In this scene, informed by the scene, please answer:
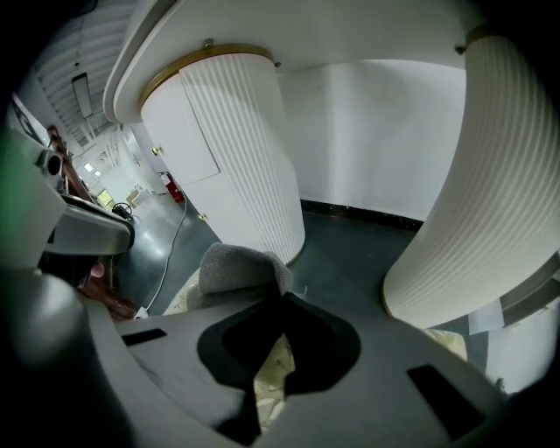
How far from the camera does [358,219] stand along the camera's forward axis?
695mm

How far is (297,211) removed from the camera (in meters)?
0.50

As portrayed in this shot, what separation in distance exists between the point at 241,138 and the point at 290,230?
13.35 inches

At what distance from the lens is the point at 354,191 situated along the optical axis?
60.1cm

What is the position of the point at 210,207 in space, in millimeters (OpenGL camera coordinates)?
(-199, 53, -338)

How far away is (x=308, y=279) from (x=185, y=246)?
0.93 metres

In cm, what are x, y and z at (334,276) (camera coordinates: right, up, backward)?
(22.5, -21.4, -52.5)

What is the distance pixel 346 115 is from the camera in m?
0.39

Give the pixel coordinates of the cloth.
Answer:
(235, 262)

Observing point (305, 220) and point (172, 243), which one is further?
point (172, 243)

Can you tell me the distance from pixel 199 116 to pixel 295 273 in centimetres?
61.3

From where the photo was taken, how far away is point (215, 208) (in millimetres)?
339

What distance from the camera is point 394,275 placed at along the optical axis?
1.192 ft

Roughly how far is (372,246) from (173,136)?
2.678 ft

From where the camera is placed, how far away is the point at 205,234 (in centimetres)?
91.4

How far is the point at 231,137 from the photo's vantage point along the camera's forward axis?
227mm

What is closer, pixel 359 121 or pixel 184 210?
pixel 359 121

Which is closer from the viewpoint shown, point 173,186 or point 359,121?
point 359,121
